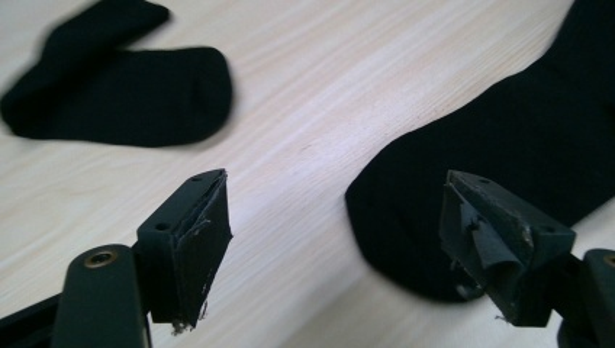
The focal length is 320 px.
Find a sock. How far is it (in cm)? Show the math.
Location: (528, 138)
Opposite edges: (469, 103), (558, 220)
Apparent size = sqrt((558 - 469)^2 + (220 - 103)^2) = 147 px
Actual size ≈ 7.4 cm
Distance = focal length * actual size / apparent size = 320 * 7.4 / 147 = 16.1 cm
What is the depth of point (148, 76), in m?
0.21
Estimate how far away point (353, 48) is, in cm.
21.0
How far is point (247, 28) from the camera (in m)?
0.23
